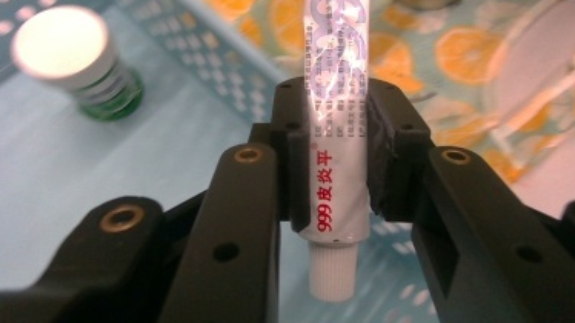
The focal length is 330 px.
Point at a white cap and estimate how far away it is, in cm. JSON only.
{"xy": [332, 259], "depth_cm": 9.0}
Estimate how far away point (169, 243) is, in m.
0.069
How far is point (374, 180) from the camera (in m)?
0.086
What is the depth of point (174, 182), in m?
0.196
